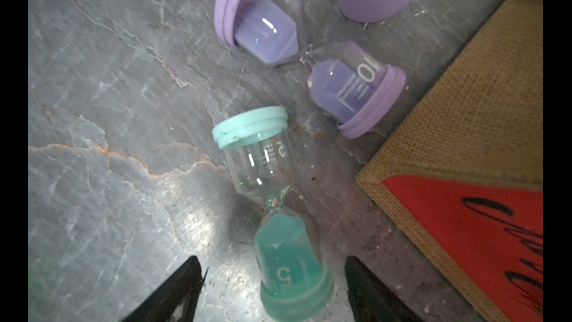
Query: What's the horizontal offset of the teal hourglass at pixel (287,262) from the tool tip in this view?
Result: 0.005 m to the right
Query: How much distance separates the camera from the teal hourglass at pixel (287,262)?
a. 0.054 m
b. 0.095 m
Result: b
